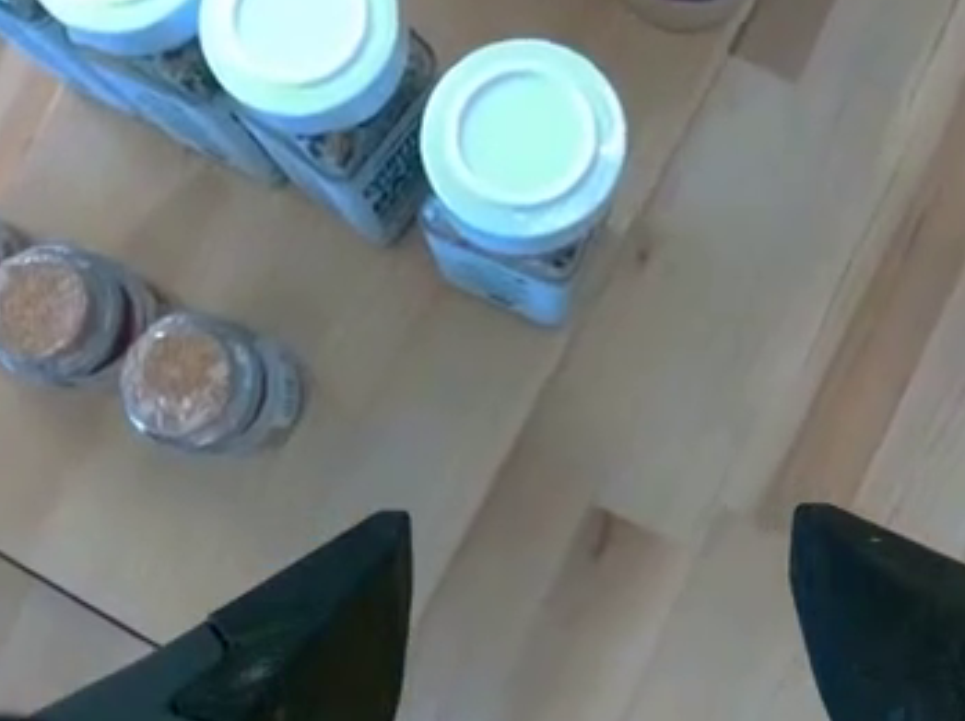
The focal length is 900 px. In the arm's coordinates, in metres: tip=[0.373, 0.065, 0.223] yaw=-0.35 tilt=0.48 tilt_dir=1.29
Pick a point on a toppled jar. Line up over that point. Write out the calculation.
Toppled jar: at (214, 377)
Spot straight below the gripper: (566, 525)
Error right in the image: about -0.095 m
Error up in the image: about 0.042 m
Image right, in the arm's axes = (cos(yaw), sin(yaw)) = (cos(-0.35), sin(-0.35)) = (0.939, -0.343)
Image up, in the arm's axes = (-sin(yaw), cos(yaw)) = (0.343, 0.939)
Move = error right * image right + error up * image up = -0.095 * (0.939, -0.343) + 0.042 * (0.343, 0.939) = (-0.075, 0.072) m
Target = tip + move = (0.373, 0.065) + (-0.075, 0.072) = (0.298, 0.137) m
Length of the move = sqrt((-0.075)^2 + 0.072^2) = 0.104 m
Lined up to begin with (within 0.02 m)? 0.104 >= 0.02, so no
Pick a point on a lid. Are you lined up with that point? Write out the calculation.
Lid: at (521, 128)
Spot straight below the gripper: (566, 525)
Error right in the image: about -0.010 m
Error up in the image: about 0.087 m
Image right, in the arm's axes = (cos(yaw), sin(yaw)) = (cos(-0.35), sin(-0.35)) = (0.939, -0.343)
Image up, in the arm's axes = (-sin(yaw), cos(yaw)) = (0.343, 0.939)
Move = error right * image right + error up * image up = -0.010 * (0.939, -0.343) + 0.087 * (0.343, 0.939) = (0.020, 0.085) m
Target = tip + move = (0.373, 0.065) + (0.020, 0.085) = (0.393, 0.150) m
Length of the move = sqrt(0.020^2 + 0.085^2) = 0.087 m
Lined up (within 0.02 m)? 0.087 >= 0.02, so no
